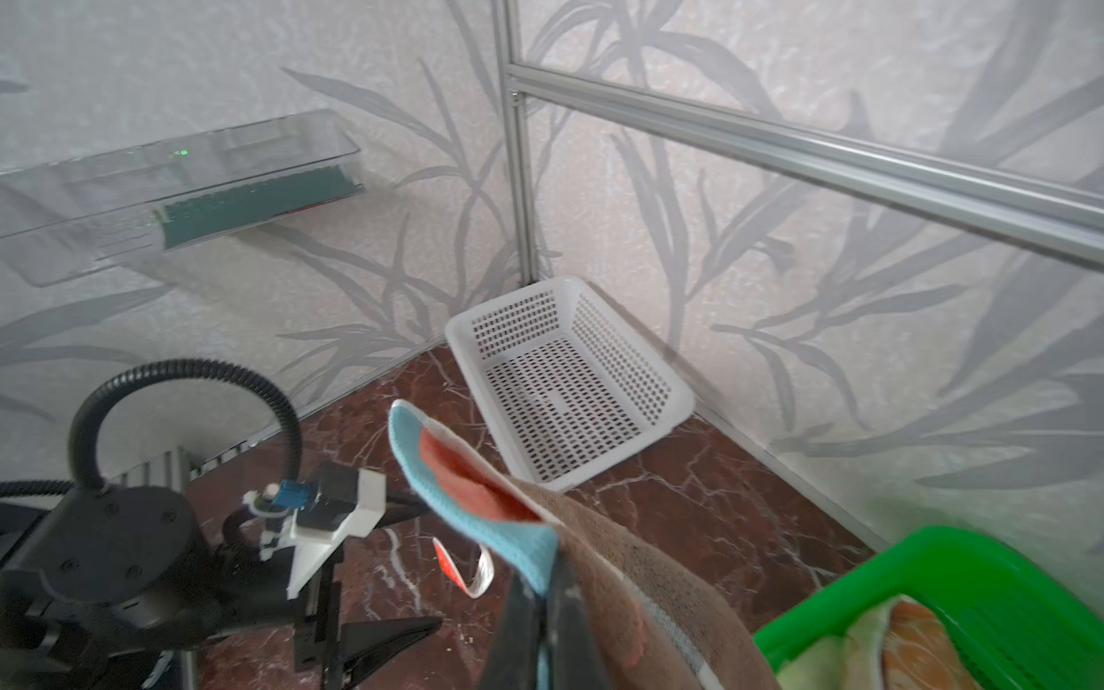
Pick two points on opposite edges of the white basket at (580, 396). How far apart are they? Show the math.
True size ≈ 26.6 cm
Opposite edges: (484, 416), (640, 336)
Size in pixels = √((640 − 484)² + (416 − 336)²) = 175 px
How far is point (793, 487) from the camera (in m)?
0.537
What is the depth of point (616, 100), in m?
0.513
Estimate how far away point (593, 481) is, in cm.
56.5
